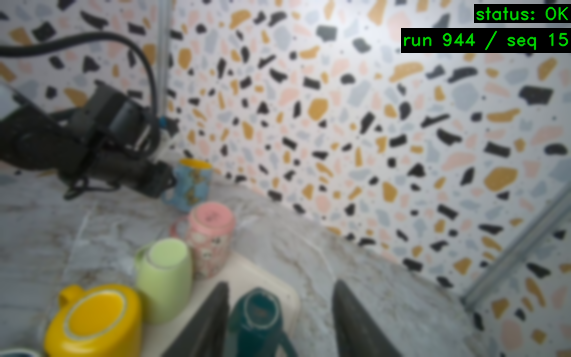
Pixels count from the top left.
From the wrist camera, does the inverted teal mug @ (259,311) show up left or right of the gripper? Left
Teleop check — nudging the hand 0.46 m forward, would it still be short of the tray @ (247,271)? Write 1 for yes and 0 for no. 0
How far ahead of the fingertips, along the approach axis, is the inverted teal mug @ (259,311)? About 0.099 m
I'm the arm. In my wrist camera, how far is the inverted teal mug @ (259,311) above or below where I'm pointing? Down by 0.179 m
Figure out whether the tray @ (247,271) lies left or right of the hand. Left
